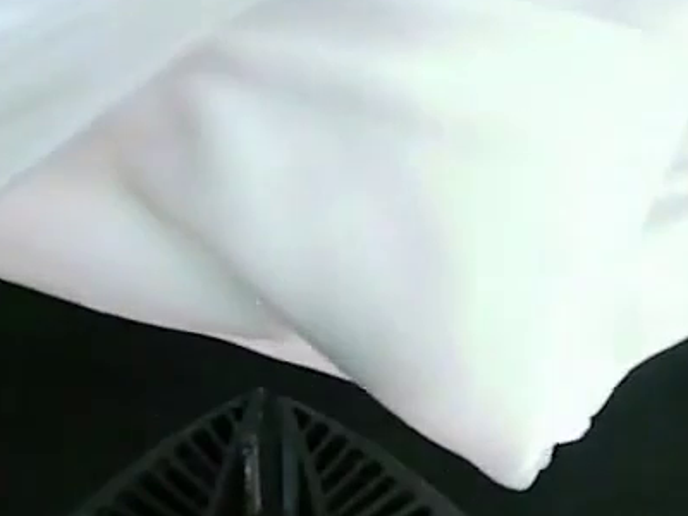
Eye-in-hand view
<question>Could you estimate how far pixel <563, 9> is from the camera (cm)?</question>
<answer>The camera is 13.5 cm from pixel <563, 9>.</answer>
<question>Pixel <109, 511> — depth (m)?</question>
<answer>The depth is 0.096 m.</answer>
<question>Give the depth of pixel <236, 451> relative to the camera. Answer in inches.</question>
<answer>4.5 in or so.</answer>
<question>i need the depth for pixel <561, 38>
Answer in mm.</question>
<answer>Roughly 133 mm from the viewpoint.</answer>
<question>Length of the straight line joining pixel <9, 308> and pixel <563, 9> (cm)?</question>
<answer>They're about 12.3 cm apart.</answer>
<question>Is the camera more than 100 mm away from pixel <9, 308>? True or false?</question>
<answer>True</answer>
